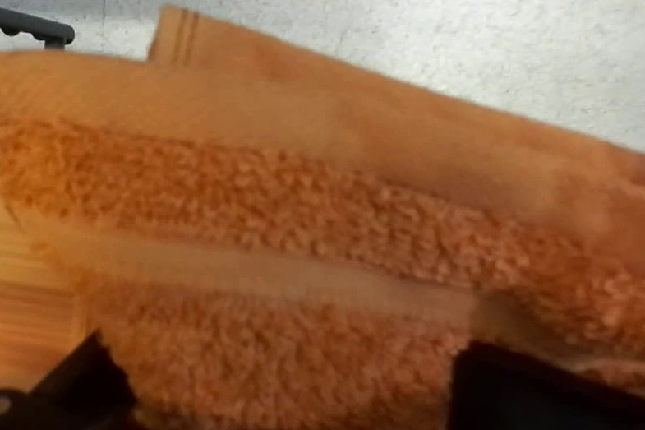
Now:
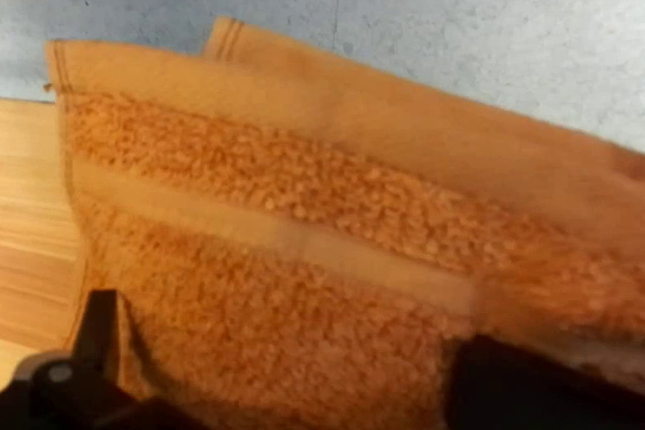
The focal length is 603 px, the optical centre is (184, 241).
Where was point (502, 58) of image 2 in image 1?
out of view
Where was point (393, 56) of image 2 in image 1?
out of view
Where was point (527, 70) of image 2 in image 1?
out of view
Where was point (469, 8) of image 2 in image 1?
out of view
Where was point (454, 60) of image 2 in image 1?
out of view
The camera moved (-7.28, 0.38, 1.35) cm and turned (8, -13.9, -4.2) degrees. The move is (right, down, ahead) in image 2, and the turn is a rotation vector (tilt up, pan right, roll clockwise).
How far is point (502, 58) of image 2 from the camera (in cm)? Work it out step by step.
In image 1: out of view, so can't triangulate
Depth ≈ 64.5 cm
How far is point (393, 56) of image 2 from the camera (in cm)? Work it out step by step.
In image 1: out of view, so can't triangulate
Depth ≈ 68.9 cm
